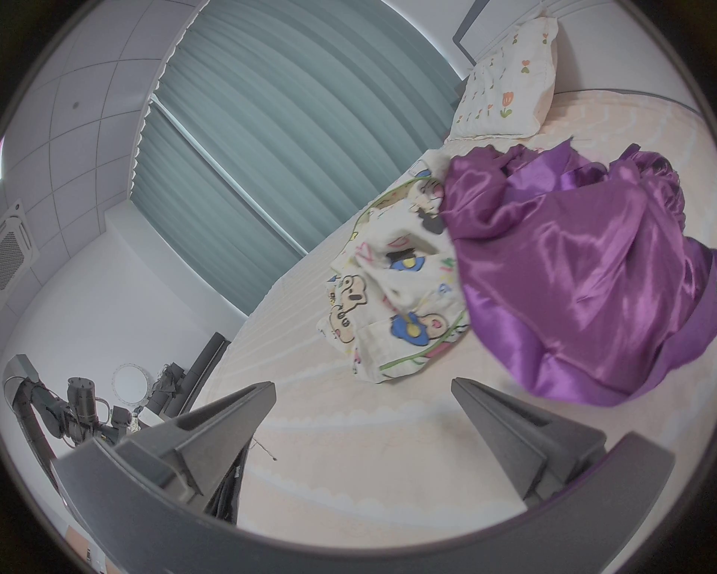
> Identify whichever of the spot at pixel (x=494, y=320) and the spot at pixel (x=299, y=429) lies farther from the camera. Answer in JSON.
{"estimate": "spot at pixel (x=299, y=429)"}
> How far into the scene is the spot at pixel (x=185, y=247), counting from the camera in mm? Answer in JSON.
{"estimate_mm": 1935}
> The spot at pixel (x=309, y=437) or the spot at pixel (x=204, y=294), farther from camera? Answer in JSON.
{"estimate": "spot at pixel (x=204, y=294)"}
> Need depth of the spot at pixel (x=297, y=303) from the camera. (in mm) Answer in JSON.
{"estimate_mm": 614}
